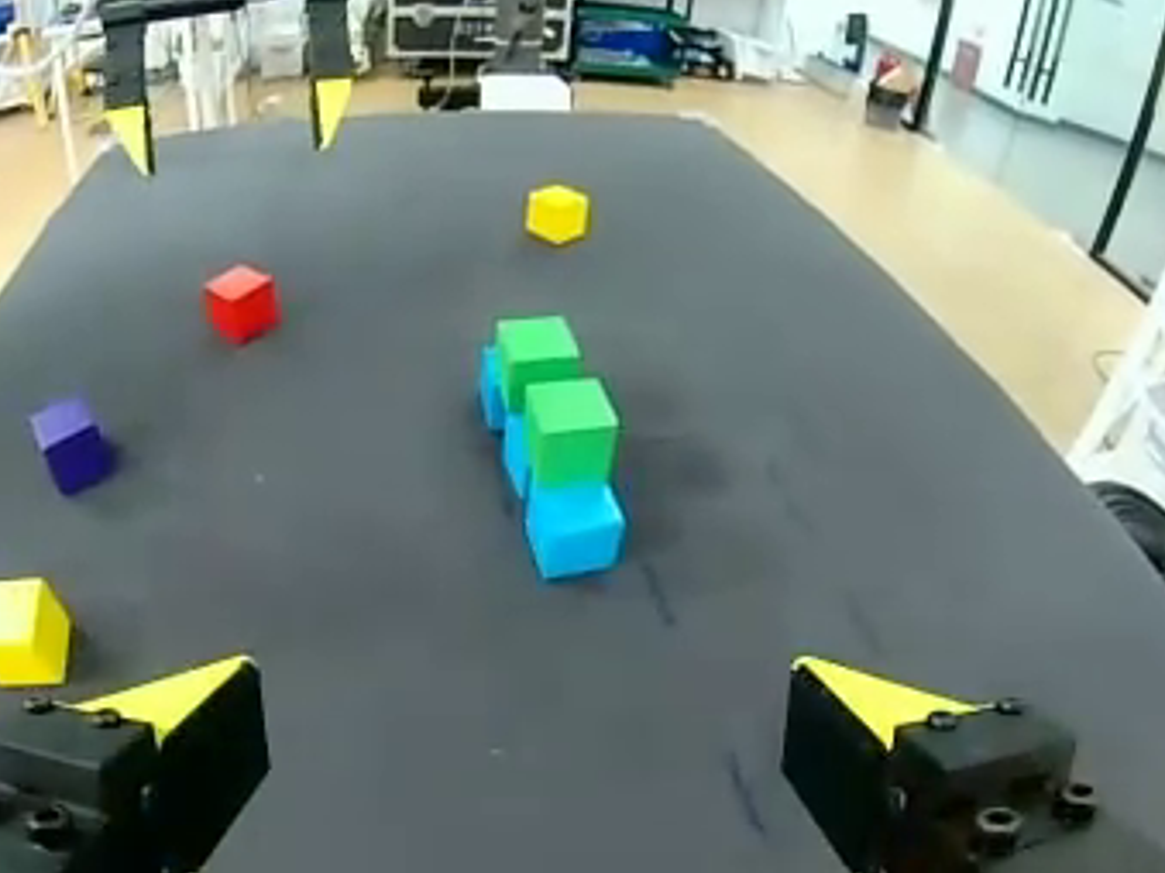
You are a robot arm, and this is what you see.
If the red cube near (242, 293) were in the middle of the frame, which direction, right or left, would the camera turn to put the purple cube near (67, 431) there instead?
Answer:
Left
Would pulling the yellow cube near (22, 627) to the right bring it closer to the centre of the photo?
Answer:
Yes
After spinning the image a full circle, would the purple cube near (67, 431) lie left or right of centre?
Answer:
Left
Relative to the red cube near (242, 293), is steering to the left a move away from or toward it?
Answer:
Toward
